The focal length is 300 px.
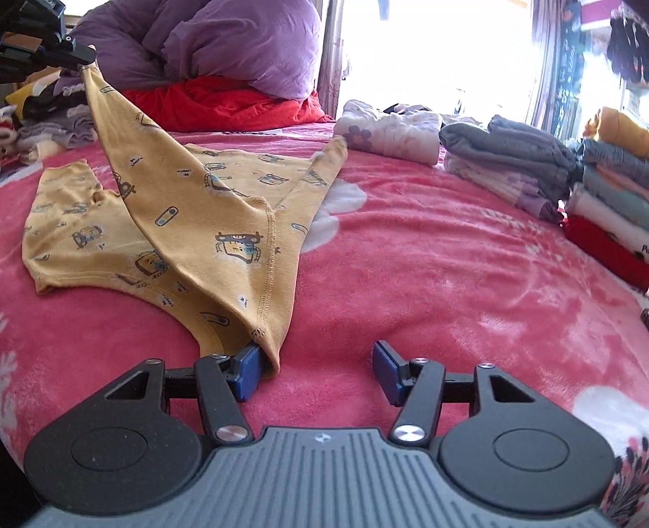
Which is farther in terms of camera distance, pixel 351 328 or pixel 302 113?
pixel 302 113

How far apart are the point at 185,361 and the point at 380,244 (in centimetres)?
16.9

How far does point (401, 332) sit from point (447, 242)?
0.438 ft

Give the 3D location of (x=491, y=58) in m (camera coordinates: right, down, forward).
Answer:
(1.791, -2.261, 2.180)

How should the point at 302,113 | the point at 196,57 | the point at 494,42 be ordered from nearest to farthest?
the point at 196,57 < the point at 302,113 < the point at 494,42

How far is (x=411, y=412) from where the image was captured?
0.216 feet

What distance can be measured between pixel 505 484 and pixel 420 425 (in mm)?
26

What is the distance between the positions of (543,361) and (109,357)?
25.4 cm

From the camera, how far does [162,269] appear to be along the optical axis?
180mm

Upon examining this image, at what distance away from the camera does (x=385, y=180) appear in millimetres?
370

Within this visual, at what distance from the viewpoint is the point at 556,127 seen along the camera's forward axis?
1.413m

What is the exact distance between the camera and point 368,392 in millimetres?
134

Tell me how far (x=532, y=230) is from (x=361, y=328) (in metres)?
0.308

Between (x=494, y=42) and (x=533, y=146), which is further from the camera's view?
(x=494, y=42)

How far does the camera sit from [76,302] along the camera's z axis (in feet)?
0.476

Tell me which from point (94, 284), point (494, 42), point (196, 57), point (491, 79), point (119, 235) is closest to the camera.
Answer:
point (94, 284)

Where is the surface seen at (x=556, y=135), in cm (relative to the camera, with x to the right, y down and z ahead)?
(160.8, -94.5, 142.7)

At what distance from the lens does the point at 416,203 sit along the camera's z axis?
0.322 meters

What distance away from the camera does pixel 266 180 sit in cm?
33.1

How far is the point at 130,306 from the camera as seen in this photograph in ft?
0.507

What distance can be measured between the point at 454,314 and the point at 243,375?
14.2 centimetres

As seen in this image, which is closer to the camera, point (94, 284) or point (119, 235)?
point (94, 284)

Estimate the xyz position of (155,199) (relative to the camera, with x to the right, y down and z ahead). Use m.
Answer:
(-0.090, -0.041, 0.144)
